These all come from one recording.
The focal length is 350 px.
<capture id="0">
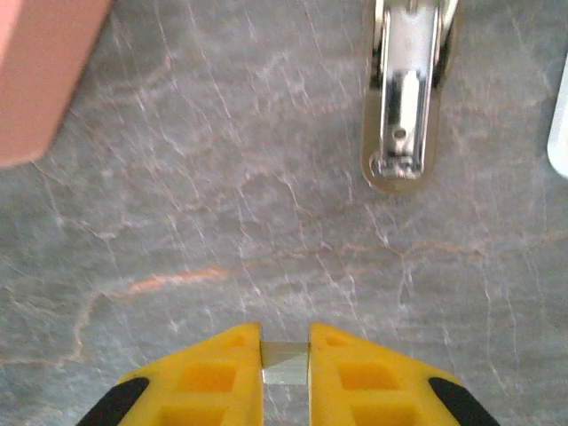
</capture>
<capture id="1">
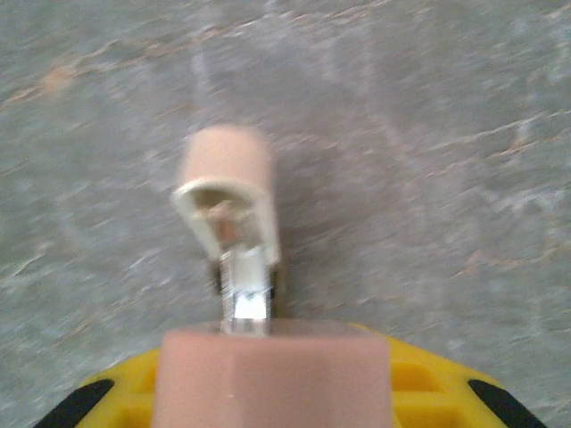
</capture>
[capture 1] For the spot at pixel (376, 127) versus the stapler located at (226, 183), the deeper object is the spot at pixel (376, 127).
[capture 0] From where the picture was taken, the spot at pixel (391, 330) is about 0.153 m away.
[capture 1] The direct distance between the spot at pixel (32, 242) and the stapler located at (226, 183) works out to 0.126 m.
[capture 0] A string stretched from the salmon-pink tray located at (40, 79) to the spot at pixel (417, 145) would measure 0.143 m.
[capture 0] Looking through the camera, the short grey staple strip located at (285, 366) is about 0.088 m away.
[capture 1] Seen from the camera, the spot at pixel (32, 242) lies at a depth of 0.152 m.
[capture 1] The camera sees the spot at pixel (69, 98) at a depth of 0.147 m.
